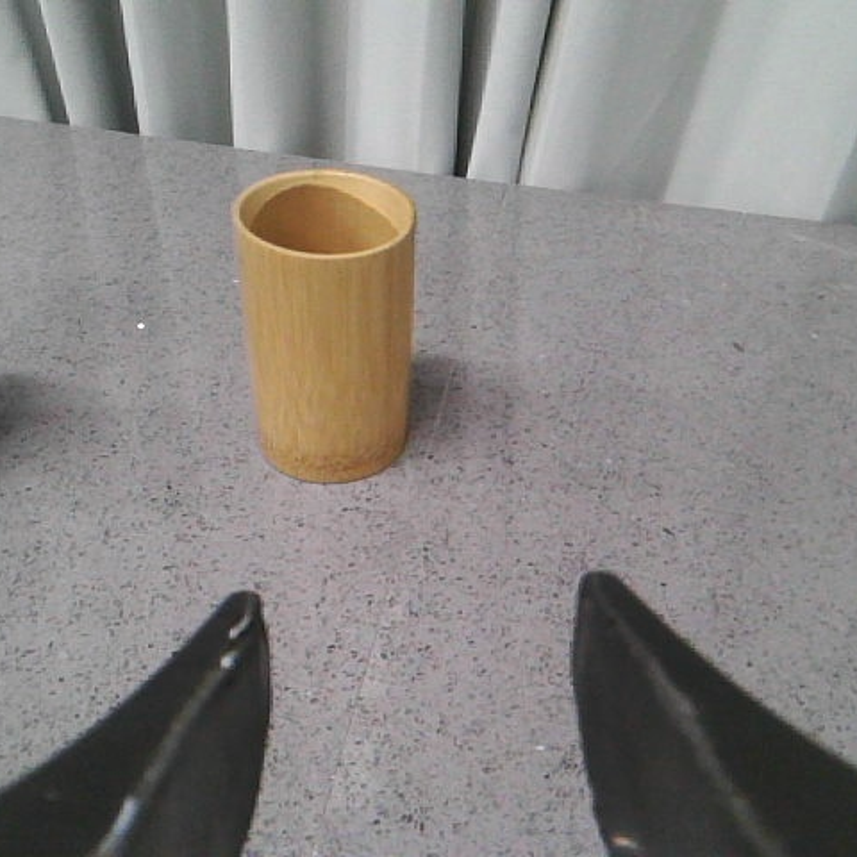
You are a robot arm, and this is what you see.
Are the gripper fingertips closer than 20 centimeters to the cup @ x=325, y=236? (yes/no)
Answer: no
